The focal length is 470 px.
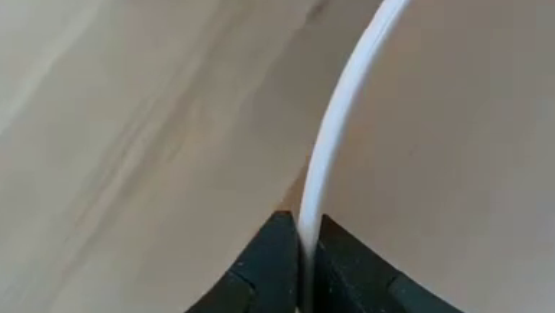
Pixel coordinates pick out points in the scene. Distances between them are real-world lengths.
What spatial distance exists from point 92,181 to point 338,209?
0.16 meters

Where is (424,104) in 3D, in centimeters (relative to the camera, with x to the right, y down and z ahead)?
(3.5, -1.3, 11.3)

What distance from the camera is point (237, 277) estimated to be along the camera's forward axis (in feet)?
0.24

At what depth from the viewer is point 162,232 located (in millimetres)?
234

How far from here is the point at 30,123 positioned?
228 mm

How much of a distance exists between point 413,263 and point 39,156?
18.7cm

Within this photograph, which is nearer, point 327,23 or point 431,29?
point 431,29

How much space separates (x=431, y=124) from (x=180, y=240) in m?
0.15

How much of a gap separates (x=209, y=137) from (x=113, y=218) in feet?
0.21

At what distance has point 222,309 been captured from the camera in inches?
2.46

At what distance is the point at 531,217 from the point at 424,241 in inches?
1.47

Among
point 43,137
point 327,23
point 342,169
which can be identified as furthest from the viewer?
point 327,23

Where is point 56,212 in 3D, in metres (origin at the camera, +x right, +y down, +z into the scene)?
(-0.109, 0.028, 0.226)

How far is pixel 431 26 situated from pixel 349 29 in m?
0.16

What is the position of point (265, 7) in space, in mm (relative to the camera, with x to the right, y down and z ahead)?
(-6, -81, 253)

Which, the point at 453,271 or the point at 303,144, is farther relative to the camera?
the point at 303,144

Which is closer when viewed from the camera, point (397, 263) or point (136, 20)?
point (397, 263)

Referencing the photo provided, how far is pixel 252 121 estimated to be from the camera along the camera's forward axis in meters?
0.25

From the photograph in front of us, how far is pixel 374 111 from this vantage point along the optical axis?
10.7 cm

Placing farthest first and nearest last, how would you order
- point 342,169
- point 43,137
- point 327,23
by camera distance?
1. point 327,23
2. point 43,137
3. point 342,169

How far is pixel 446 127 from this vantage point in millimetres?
119

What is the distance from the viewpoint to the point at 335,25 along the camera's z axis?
0.848 feet

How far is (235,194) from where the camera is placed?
0.24m
